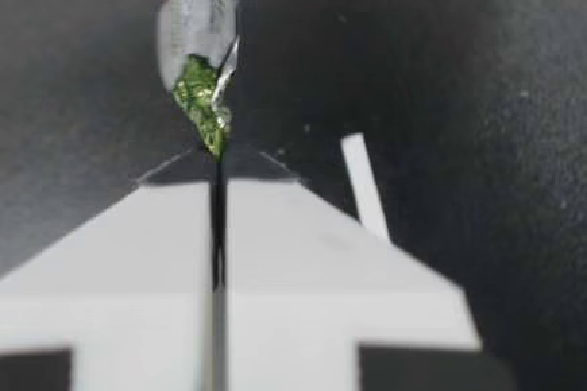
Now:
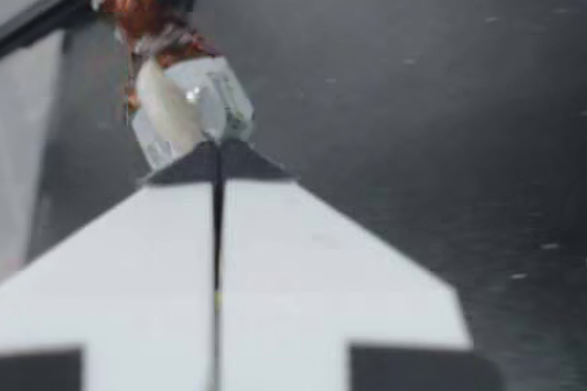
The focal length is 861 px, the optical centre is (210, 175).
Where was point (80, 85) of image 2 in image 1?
out of view
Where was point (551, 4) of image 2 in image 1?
out of view
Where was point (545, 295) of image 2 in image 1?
[302, 169]
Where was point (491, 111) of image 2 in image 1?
[262, 9]
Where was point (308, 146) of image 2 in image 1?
[92, 25]
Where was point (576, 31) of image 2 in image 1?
out of view
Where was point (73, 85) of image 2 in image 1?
out of view
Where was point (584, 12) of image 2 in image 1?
out of view
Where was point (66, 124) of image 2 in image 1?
out of view
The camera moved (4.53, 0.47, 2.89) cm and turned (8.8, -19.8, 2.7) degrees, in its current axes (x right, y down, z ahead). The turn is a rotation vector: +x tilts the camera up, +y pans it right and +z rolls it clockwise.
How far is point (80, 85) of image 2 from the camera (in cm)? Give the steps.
Match in image 1: out of view, so can't triangulate
Depth by eye ~ 57.8 cm
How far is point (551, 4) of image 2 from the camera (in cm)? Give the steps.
Match in image 1: out of view, so can't triangulate
Depth by eye ~ 37.0 cm
